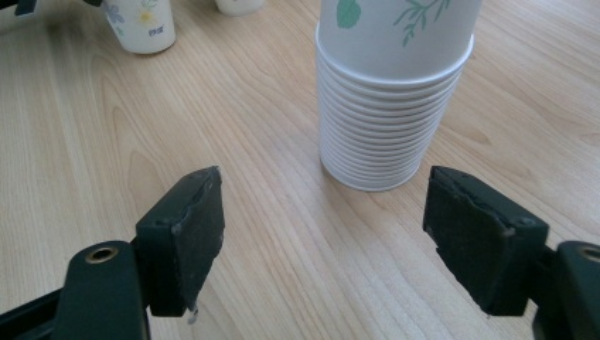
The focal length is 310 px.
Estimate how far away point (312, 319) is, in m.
0.169
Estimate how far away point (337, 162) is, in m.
0.196
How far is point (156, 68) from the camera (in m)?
0.293
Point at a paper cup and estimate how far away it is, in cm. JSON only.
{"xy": [394, 38], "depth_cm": 11.5}
